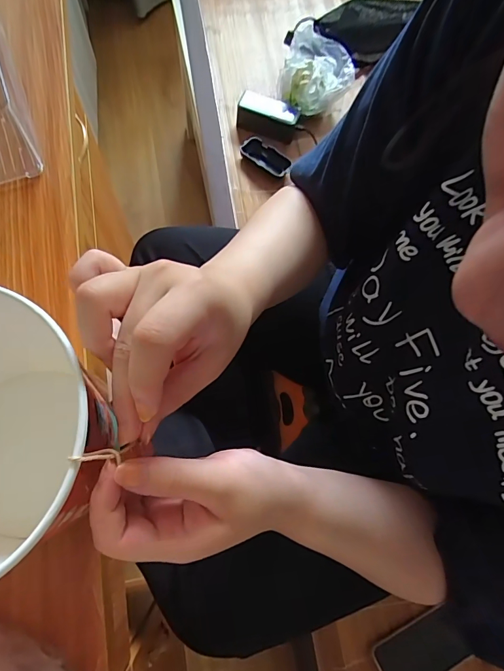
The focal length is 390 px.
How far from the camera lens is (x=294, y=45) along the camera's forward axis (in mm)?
818

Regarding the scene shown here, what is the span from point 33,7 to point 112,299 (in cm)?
51.6

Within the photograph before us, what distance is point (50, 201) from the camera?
15.10 inches

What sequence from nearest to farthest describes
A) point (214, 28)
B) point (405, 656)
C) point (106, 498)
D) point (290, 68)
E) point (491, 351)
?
point (106, 498) < point (491, 351) < point (405, 656) < point (290, 68) < point (214, 28)

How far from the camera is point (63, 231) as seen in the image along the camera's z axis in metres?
0.374

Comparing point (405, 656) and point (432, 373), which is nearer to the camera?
point (432, 373)

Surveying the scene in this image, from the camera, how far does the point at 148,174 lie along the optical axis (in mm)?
1215

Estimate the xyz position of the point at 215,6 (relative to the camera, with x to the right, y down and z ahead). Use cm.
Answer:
(-9.2, -75.8, 95.2)

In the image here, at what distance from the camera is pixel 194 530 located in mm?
204

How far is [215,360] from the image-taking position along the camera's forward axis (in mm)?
231

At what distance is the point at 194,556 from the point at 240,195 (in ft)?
2.386

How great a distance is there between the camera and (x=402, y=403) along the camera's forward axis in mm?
355

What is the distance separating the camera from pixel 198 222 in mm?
1411

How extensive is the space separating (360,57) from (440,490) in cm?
95.3

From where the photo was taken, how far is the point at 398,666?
54.2 cm

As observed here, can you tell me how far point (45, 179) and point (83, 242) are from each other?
0.435 feet

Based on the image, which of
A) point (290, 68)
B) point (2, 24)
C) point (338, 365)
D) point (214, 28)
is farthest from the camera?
point (214, 28)

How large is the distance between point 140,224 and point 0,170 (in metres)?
0.898

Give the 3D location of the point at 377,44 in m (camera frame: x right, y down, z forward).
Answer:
(0.268, -0.632, 0.924)

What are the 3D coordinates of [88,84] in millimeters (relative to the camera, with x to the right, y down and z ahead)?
(-559, -844, 1337)

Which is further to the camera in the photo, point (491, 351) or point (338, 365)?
point (338, 365)

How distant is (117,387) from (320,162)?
0.297 m

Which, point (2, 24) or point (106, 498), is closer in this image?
point (106, 498)
